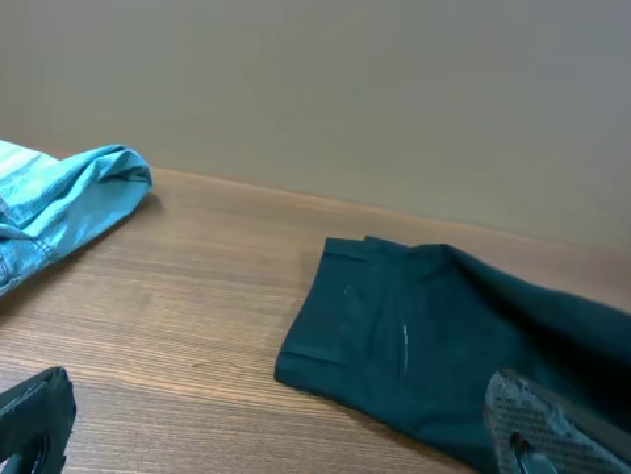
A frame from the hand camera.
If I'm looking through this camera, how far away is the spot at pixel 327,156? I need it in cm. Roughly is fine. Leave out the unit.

60

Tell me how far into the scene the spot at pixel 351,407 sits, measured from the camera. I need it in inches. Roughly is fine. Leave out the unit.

12

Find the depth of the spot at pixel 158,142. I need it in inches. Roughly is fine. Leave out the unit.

23

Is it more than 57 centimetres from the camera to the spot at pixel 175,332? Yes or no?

No.

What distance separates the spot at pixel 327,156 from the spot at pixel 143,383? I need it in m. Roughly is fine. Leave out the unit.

0.41

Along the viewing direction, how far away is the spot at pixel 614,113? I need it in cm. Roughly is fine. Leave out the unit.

60

